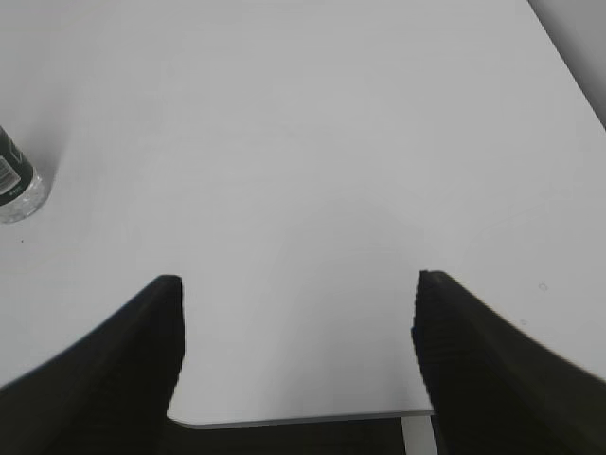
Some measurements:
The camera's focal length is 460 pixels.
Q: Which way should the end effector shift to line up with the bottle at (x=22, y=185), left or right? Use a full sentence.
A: To bring the tool in line with the bottle at (x=22, y=185), nudge it left.
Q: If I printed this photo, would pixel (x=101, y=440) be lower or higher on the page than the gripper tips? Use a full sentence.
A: Pixel (x=101, y=440) is lower in the photo.
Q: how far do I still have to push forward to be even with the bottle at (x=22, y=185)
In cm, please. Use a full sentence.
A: Along the gripper's pointing direction, the bottle at (x=22, y=185) lies ahead of the fingertips by 28.3cm.
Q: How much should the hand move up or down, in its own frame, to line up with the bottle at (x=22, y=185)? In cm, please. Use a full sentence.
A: The gripper's vertical error to the bottle at (x=22, y=185), expressed in its own frame, is 7.4cm down.
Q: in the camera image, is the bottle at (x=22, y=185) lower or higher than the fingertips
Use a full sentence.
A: The bottle at (x=22, y=185) is higher in the camera image.
